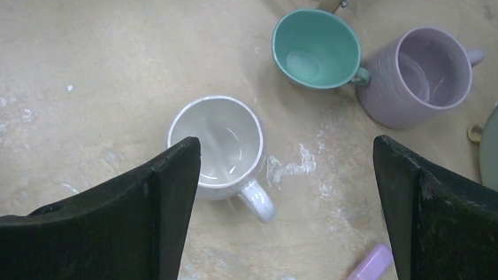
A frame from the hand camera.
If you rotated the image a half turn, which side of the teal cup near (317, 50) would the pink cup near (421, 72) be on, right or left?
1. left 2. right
1

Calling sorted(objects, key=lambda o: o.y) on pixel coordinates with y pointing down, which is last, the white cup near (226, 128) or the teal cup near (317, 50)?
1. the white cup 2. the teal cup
1

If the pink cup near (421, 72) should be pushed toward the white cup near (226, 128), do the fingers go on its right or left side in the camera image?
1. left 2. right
2

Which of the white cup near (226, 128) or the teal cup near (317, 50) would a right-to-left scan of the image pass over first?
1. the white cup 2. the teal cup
2

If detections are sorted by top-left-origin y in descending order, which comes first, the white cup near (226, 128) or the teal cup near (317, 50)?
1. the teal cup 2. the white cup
2

